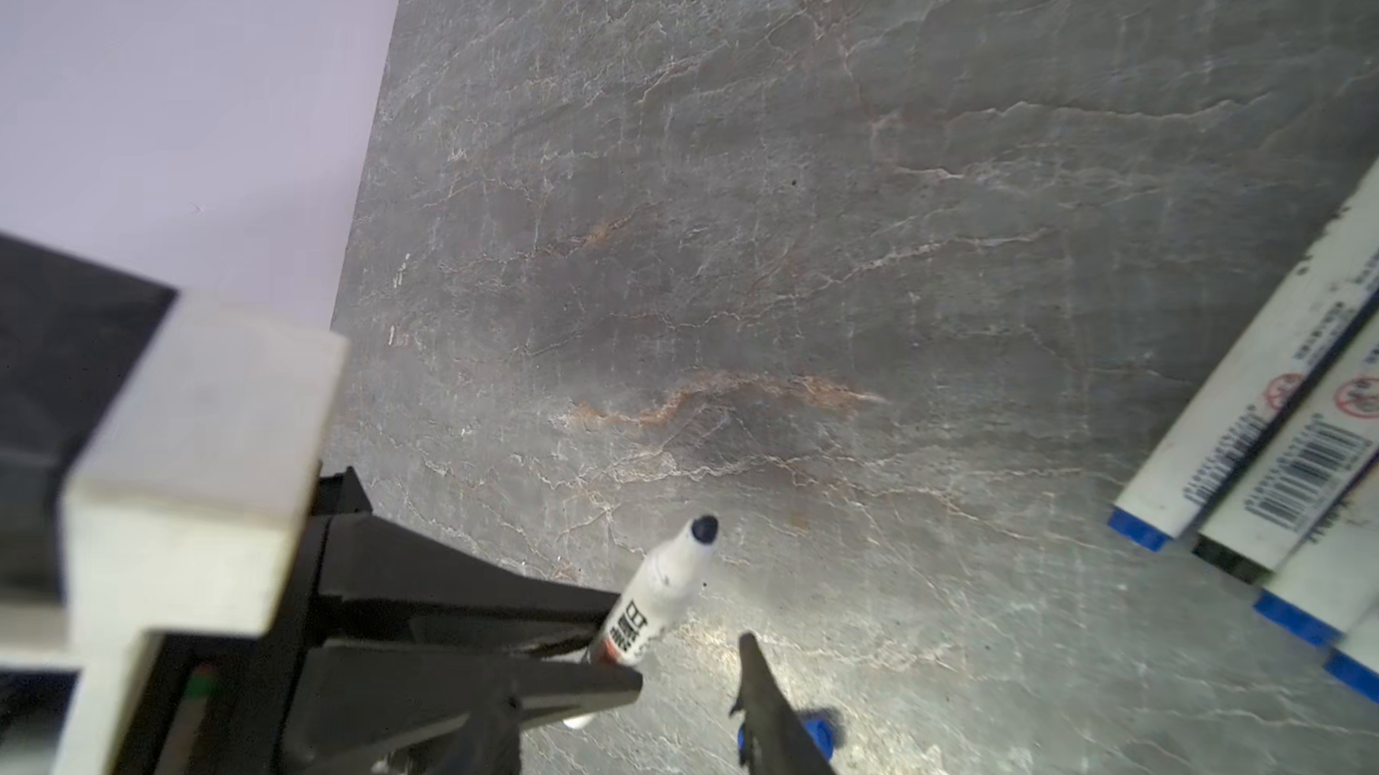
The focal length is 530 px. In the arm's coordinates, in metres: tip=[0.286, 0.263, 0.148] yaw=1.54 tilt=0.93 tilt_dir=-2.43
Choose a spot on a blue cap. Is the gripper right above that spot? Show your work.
Blue cap: at (1145, 534)
Where the gripper would land: (874, 601)
Error right in the picture ≈ 0.074 m
Error up in the picture ≈ 0.025 m
Picture right, in the arm's axes = (cos(yaw), sin(yaw)) = (cos(1.54), sin(1.54)) = (0.031, 1.000)
Picture up, in the arm's axes = (-sin(yaw), cos(yaw)) = (-1.000, 0.031)
Move = error right × picture right + error up × picture up = 0.074 × (0.031, 1.000) + 0.025 × (-1.000, 0.031) = (-0.023, 0.075) m
Goal = tip + move = (0.286, 0.263) + (-0.023, 0.075) = (0.263, 0.338) m
Length of the move = √((-0.023)² + 0.075²) = 0.078 m
Lined up (within 0.02 m)? 0.078 ≥ 0.02, so no
